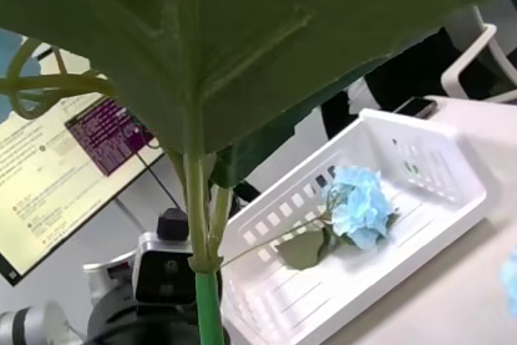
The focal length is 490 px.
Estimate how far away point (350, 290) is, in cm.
63.7
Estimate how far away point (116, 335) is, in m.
0.31
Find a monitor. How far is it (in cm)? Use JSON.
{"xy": [18, 194], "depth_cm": 185.9}
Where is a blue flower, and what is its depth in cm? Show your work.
Location: (358, 206)
Opposite edges: (349, 168), (371, 248)
Size in pixels = √((371 - 349)² + (248 - 168)²) = 83 px
True size ≈ 11.9 cm
Distance = focal length × true size / size in pixels = 490 × 11.9 / 83 = 70.3 cm
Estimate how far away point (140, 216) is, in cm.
237.4
